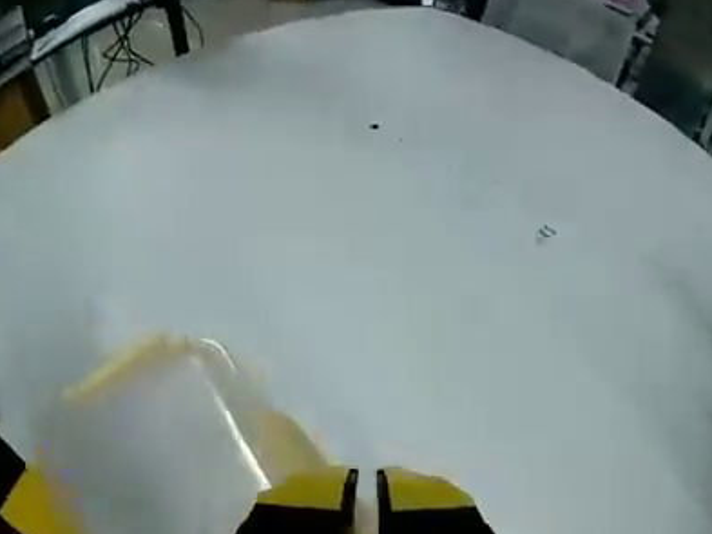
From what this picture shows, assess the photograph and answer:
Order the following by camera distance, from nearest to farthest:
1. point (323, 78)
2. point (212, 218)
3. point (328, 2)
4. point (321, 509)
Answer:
point (321, 509) < point (212, 218) < point (323, 78) < point (328, 2)

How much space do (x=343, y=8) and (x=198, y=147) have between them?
4.64 meters

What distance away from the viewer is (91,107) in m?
0.51

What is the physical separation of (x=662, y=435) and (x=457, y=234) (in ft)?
0.74

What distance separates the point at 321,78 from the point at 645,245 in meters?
0.46

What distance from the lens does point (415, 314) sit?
0.826 feet

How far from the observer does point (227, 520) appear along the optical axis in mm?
165

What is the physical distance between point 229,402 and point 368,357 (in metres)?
0.09

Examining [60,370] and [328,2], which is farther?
[328,2]

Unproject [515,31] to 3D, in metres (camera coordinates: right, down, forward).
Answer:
(0.511, -0.781, 1.003)

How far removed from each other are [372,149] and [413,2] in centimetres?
511.0

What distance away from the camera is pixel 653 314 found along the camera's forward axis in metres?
0.25

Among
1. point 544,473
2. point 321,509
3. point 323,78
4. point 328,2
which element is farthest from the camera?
point 328,2

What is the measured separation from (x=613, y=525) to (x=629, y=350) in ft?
0.44

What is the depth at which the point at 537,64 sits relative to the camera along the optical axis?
2.045ft

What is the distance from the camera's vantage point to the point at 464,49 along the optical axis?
2.056 ft

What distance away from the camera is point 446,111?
1.439 ft

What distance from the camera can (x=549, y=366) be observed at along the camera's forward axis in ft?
0.74

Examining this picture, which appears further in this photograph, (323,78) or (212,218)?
(323,78)

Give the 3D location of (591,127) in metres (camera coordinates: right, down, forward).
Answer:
(0.342, -0.213, 0.460)

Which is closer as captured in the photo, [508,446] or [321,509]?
[321,509]

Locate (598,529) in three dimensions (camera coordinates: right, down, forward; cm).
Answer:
(14.7, 15.3, 15.4)

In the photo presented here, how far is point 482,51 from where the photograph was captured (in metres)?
0.63
